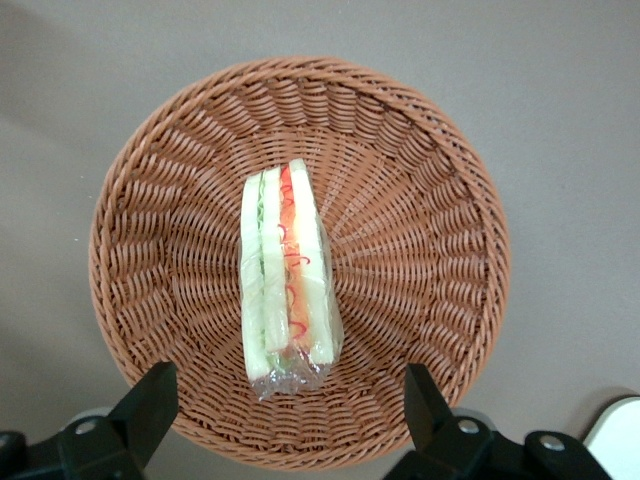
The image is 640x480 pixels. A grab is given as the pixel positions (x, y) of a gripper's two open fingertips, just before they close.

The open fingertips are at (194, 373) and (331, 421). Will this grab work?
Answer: No

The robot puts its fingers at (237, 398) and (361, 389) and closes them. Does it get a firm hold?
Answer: No

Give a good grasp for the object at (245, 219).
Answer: [[218, 317], [356, 303]]

